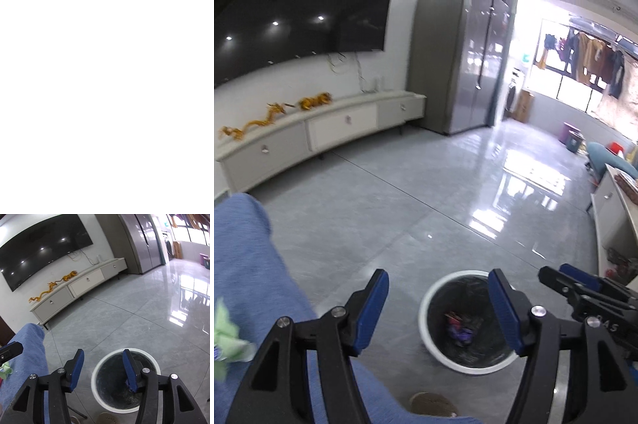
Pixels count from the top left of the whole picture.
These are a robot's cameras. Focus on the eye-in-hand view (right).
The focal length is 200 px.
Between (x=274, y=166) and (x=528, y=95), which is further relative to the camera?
(x=528, y=95)

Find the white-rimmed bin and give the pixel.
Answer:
[431, 339]

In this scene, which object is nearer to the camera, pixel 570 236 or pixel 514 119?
pixel 570 236

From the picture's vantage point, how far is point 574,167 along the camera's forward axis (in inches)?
74.56

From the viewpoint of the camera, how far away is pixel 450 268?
2.535 ft

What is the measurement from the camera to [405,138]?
1.752m

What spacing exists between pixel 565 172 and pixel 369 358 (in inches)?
88.57

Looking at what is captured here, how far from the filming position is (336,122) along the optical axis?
1.212 metres

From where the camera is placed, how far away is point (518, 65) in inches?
101.69

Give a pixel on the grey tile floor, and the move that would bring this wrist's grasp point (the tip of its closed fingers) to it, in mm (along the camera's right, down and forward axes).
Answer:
(441,202), offset (76, -90, 961)

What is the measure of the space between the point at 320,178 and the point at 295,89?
0.730m

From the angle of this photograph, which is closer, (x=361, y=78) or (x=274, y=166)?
(x=274, y=166)

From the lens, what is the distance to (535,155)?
190.8cm

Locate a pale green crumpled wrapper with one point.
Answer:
(222, 339)

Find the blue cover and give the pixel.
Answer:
(230, 248)

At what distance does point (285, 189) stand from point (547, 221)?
5.456 feet

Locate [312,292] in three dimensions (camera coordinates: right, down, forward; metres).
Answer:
(-0.431, 0.294, 0.619)

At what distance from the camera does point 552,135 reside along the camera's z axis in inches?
118.75

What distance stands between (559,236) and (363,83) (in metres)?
1.922

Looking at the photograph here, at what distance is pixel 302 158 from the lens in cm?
113.5

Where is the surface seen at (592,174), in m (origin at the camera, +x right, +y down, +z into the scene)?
(2.137, -0.521, 1.908)
